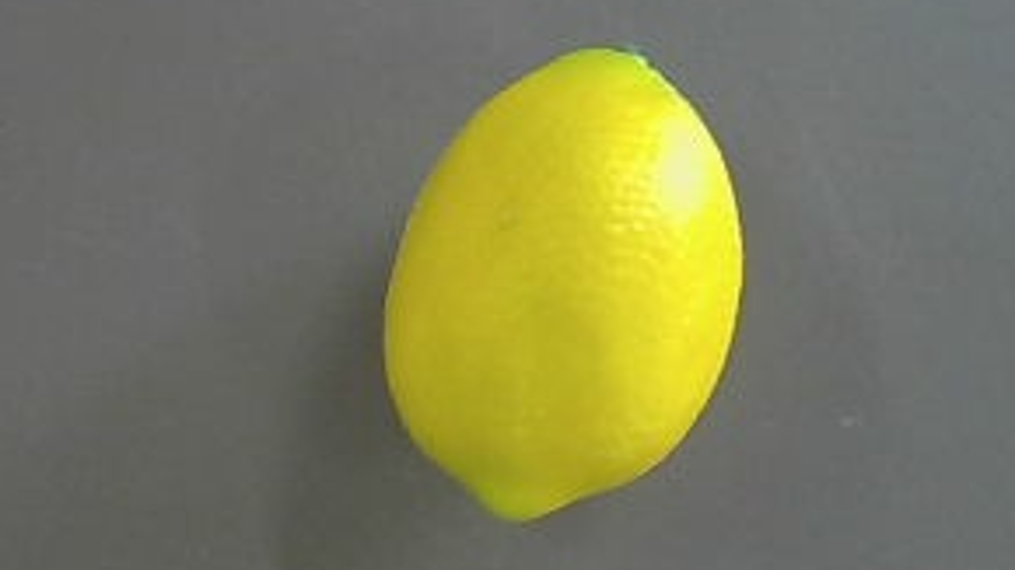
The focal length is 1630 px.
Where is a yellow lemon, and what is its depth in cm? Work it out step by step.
Pixel: (565, 281)
Opposite edges: (416, 439), (713, 142)
Size in pixels = √((713 − 416)² + (439 − 142)²) = 420 px
Real size ≈ 7.9 cm
Distance = focal length × real size / size in pixels = 1630 × 7.9 / 420 = 30.7 cm
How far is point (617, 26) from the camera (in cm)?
36.0
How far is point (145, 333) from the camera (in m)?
0.35
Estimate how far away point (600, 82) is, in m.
0.30
